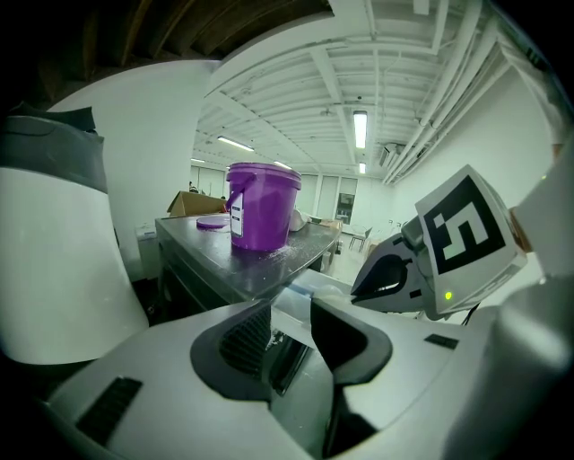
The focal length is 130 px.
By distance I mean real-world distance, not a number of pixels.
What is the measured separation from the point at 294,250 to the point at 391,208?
204.31 inches

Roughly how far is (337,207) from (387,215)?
1802 millimetres

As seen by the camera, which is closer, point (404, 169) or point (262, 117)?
point (262, 117)

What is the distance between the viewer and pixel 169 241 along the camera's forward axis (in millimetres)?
269

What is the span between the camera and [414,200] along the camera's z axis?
7.730 feet

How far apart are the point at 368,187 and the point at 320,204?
5.950 ft

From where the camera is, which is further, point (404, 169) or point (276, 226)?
point (404, 169)

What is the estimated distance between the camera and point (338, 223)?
4.607 metres

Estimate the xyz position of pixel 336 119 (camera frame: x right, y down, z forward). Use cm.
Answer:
(88.1, -210.5, 202.6)

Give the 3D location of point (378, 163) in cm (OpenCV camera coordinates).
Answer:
(277.9, -213.2, 356.1)

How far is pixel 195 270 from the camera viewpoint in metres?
0.199

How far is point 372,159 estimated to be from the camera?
11.180 ft

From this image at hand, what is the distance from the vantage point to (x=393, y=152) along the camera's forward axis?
231.5 cm

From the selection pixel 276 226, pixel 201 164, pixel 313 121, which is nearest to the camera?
pixel 276 226

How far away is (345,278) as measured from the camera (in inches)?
96.75

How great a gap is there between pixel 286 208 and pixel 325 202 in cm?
477.3

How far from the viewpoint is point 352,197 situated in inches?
175.62

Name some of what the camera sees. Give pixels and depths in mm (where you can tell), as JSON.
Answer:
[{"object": "drawer", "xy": [314, 286]}, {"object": "bucket", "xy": [262, 207], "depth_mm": 244}]
